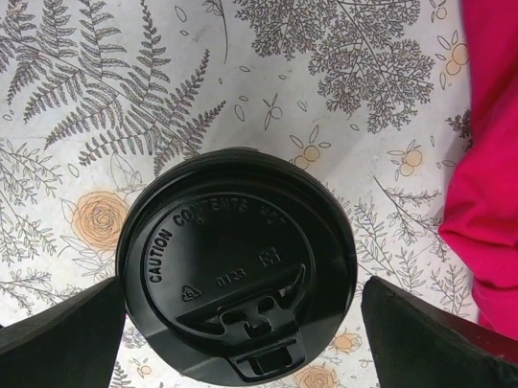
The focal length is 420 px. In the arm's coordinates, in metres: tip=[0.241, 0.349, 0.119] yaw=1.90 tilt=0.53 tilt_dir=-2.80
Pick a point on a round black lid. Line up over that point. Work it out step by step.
Round black lid: at (236, 254)
Where the gripper would land: (242, 285)
Offset right in the image ≈ -0.001 m
Offset up in the image ≈ 0.014 m
Image right, in the arm's axes = (cos(yaw), sin(yaw)) = (cos(1.90), sin(1.90)) = (-0.323, 0.946)
Image up, in the arm's axes = (-sin(yaw), cos(yaw)) = (-0.946, -0.323)
Move = offset right · image right + offset up · image up = -0.001 · (-0.323, 0.946) + 0.014 · (-0.946, -0.323) = (-0.013, -0.005) m
New position = tip + move = (0.241, 0.349) + (-0.013, -0.005) = (0.228, 0.344) m
Distance to move = √((-0.013)² + (-0.005)²) = 0.014 m
Lined up to begin with (within 0.02 m)? 0.014 < 0.02, so yes
